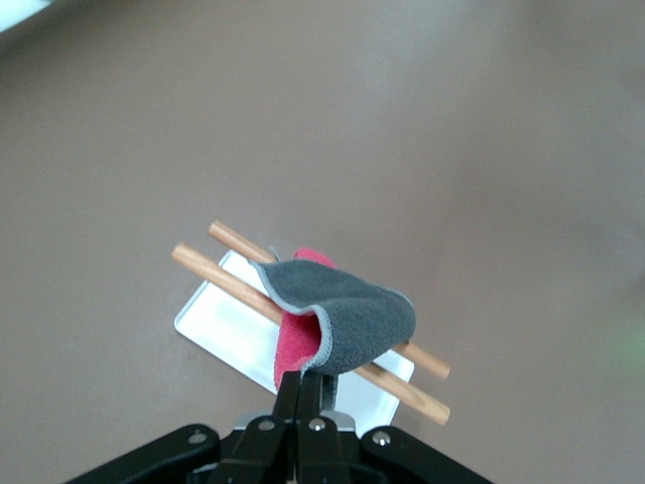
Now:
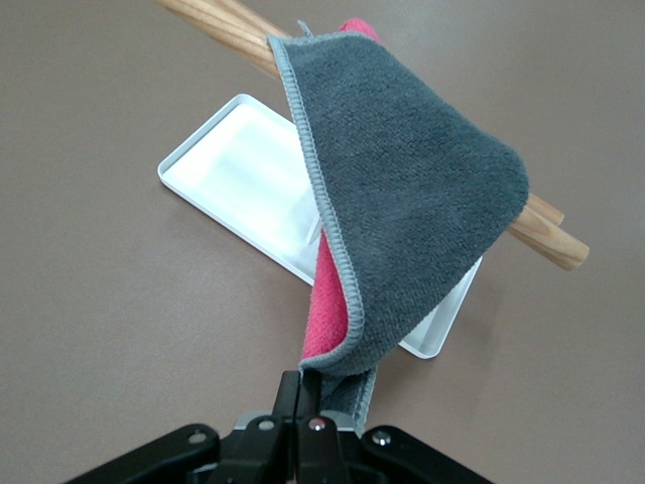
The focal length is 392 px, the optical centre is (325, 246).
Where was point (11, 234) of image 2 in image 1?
[75, 382]
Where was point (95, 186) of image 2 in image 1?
[129, 337]
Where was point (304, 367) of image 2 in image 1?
on the gripper
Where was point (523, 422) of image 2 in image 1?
out of view
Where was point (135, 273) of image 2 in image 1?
[162, 404]
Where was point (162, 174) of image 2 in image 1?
[176, 324]
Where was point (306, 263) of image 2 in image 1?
hidden
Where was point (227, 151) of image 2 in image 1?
[223, 298]
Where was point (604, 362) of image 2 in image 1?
[503, 442]
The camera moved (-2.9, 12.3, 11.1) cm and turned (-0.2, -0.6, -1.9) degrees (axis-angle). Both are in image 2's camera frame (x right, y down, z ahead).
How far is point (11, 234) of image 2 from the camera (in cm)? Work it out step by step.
Match in image 1: (75, 382)
Lens distortion: small
Corrected for the turn = (75, 382) rotated by (0.2, 0.6, 1.9) degrees = (77, 371)
Disparity in y = 371 - 234 = 137 px
Pixels from centre = 371 - 246 = 125 px
Depth = (focal length * move down - pixels from centre * move ahead) / disparity = (392 * 12.3 - 125 * 11.1) / 137 = (4821.6 - 1387.5) / 137 = 3434.1 / 137 = 25.1 cm
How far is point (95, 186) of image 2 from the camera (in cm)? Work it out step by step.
Match in image 1: (129, 337)
Lens distortion: small
Corrected for the turn = (129, 337) rotated by (0.2, 0.6, 1.9) degrees = (131, 329)
Disparity in y = 329 - 186 = 143 px
Pixels from centre = 329 - 246 = 83 px
Depth = (focal length * move down - pixels from centre * move ahead) / disparity = (392 * 12.3 - 83 * 11.1) / 143 = (4821.6 - 921.3) / 143 = 3900.3 / 143 = 27.3 cm
